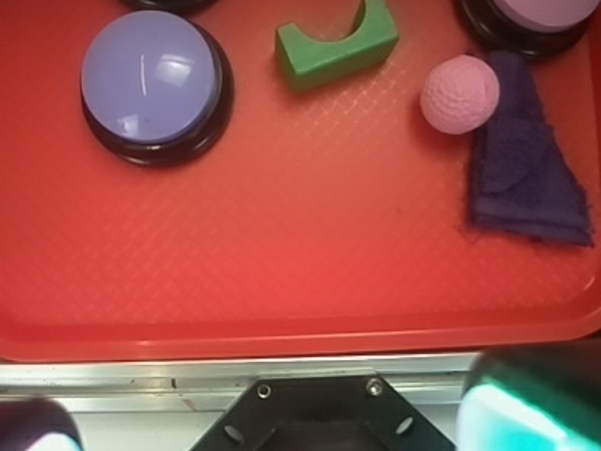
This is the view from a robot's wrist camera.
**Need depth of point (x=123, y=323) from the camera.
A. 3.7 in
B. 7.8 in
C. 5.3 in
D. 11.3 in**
D.

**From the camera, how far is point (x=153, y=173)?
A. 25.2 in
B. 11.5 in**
B.

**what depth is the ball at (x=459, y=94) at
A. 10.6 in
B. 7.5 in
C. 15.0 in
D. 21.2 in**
A.

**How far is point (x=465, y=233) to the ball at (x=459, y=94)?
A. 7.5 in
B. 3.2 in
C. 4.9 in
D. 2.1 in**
B.

